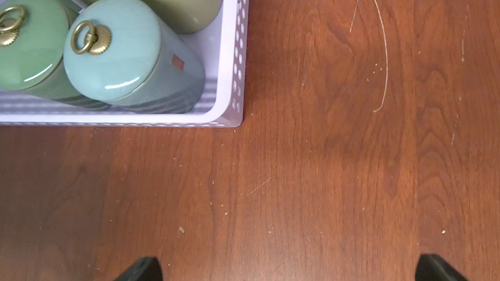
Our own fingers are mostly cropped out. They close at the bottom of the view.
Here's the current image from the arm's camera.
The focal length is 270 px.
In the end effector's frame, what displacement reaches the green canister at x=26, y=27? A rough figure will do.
0.21 m to the left / 0.05 m up / 0.15 m forward.
